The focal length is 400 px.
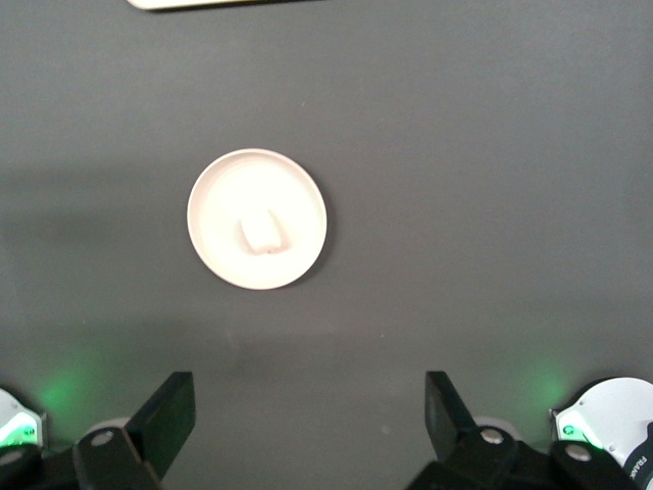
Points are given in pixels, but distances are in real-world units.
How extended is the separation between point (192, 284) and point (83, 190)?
0.213 meters

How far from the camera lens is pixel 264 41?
1.711 ft

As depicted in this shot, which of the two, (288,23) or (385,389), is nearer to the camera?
(288,23)

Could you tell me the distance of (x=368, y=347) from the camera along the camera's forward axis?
612 millimetres

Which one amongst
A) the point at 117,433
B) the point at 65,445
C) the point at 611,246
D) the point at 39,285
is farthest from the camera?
the point at 65,445

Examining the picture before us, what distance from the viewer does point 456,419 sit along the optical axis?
0.379 ft

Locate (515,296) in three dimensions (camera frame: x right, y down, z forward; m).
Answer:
(0.274, 0.073, 0.578)

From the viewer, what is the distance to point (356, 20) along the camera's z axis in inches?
20.00

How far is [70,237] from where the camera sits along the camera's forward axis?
604 millimetres

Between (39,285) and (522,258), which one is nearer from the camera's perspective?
(522,258)

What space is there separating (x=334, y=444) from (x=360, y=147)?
1.583ft

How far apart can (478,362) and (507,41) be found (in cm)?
45.4

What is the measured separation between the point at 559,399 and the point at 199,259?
0.598 m

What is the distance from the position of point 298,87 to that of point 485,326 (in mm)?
438

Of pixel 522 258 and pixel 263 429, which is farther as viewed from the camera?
pixel 263 429

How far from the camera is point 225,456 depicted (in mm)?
678

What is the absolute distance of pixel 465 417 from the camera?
11.7cm

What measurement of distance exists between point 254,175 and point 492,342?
1.418ft

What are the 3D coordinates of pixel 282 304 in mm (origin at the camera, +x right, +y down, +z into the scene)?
(-72, 89, 606)

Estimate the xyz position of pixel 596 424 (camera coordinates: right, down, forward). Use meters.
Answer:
(0.381, 0.253, 0.558)

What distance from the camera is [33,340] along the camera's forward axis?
65.1 cm

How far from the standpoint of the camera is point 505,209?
0.550m

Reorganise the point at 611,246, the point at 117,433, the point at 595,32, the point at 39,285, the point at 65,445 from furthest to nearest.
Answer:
the point at 65,445
the point at 39,285
the point at 611,246
the point at 595,32
the point at 117,433
